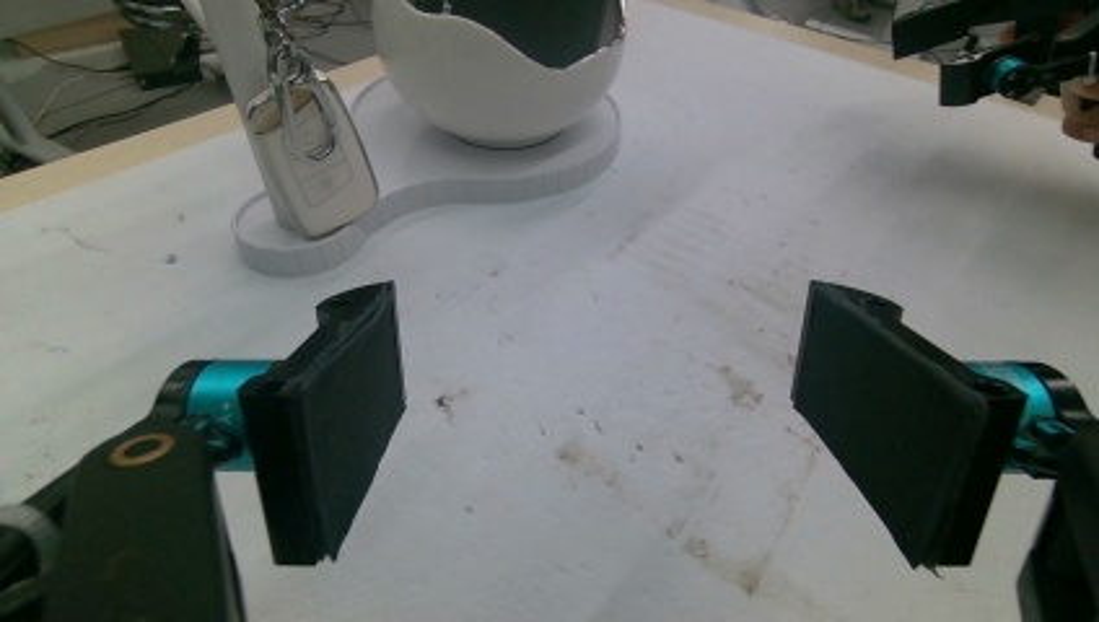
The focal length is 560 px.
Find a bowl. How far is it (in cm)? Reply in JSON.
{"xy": [501, 68], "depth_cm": 26.1}
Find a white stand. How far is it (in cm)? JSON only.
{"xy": [434, 172], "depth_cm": 30.0}
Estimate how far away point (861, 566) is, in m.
0.177
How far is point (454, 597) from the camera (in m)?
0.164
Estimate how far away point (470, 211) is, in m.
0.301
